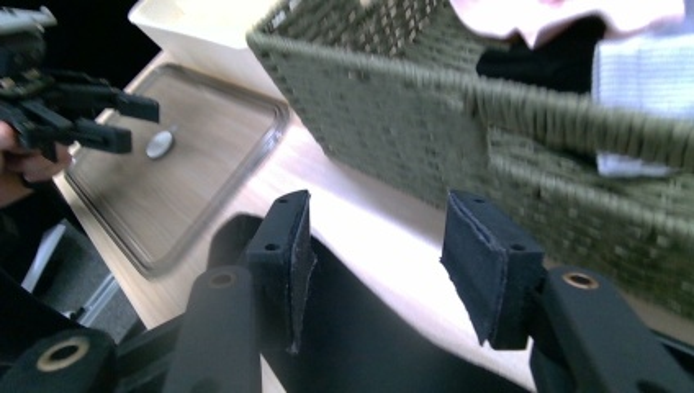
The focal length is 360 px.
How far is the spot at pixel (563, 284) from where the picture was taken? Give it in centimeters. Approximately 6.6 cm
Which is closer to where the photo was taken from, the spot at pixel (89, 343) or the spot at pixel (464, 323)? The spot at pixel (89, 343)
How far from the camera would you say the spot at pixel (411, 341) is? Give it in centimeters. Approximately 20.1 cm
